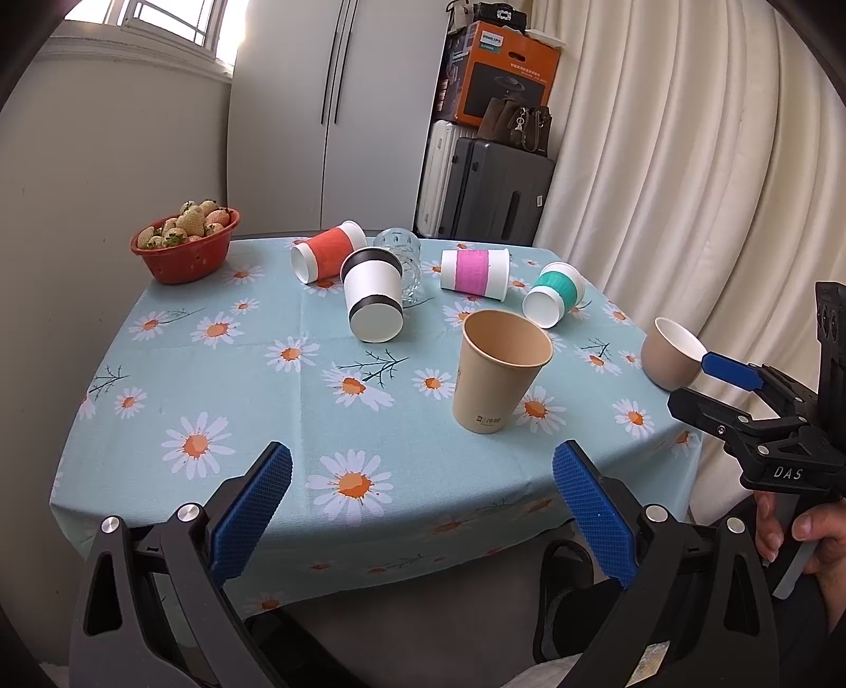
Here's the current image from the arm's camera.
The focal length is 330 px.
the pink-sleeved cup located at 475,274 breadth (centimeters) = 6
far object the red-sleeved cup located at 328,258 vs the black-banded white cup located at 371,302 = red-sleeved cup
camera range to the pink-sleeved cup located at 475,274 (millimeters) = 426
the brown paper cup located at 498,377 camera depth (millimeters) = 223
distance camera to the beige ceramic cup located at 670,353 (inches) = 13
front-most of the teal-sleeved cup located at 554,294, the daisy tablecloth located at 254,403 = daisy tablecloth
